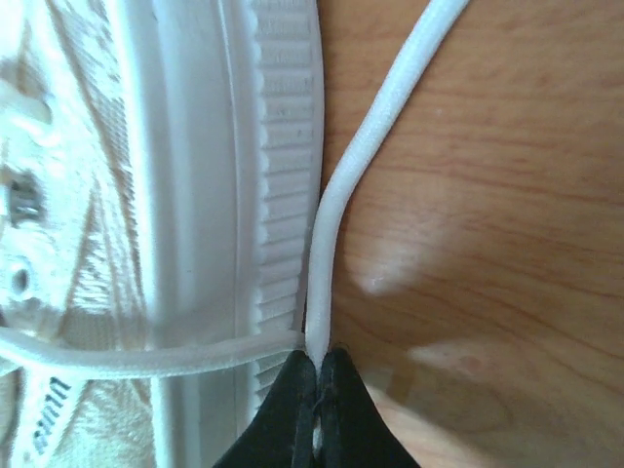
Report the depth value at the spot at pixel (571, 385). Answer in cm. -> approximately 7.1 cm
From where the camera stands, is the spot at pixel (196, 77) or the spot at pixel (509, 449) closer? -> the spot at pixel (196, 77)
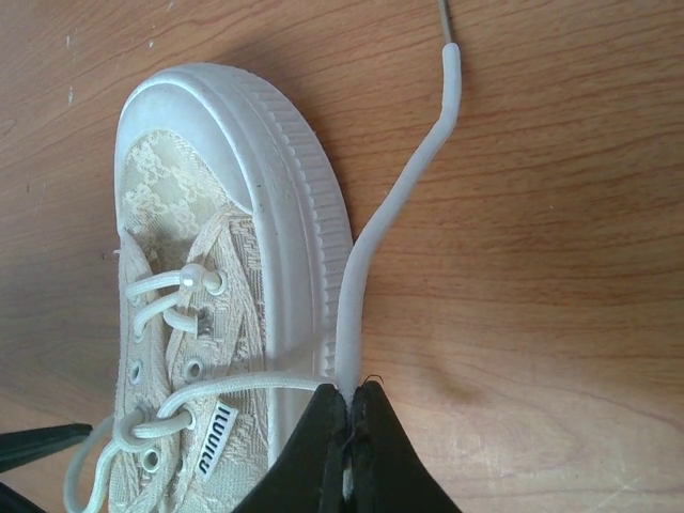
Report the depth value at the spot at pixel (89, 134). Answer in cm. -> approximately 28.3 cm
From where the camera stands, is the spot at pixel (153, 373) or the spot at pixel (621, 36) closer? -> the spot at pixel (621, 36)
